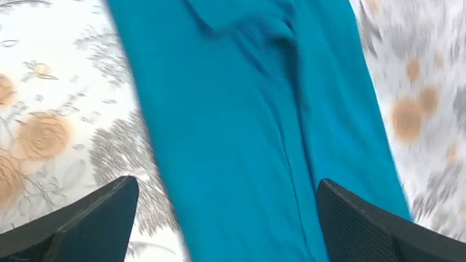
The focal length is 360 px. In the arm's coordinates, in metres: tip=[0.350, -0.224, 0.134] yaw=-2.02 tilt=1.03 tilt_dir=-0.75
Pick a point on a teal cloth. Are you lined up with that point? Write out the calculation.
Teal cloth: pixel (231, 11)
Where the gripper would land if lowered straight down: (153, 179)
Error right in the picture ≈ 0.056 m
Error up in the picture ≈ 0.130 m
Picture right, in the arm's axes = (cos(yaw), sin(yaw)) = (cos(-2.02), sin(-2.02)) = (-0.434, -0.901)
Picture up, in the arm's axes = (-sin(yaw), cos(yaw)) = (0.901, -0.434)
Move = error right * picture right + error up * picture up = 0.056 * (-0.434, -0.901) + 0.130 * (0.901, -0.434) = (0.093, -0.107) m
Goal = tip + move = (0.350, -0.224) + (0.093, -0.107) = (0.443, -0.331) m
Length of the move = sqrt(0.093^2 + (-0.107)^2) = 0.142 m
Lined up (within 0.02 m)? 0.142 >= 0.02, so no
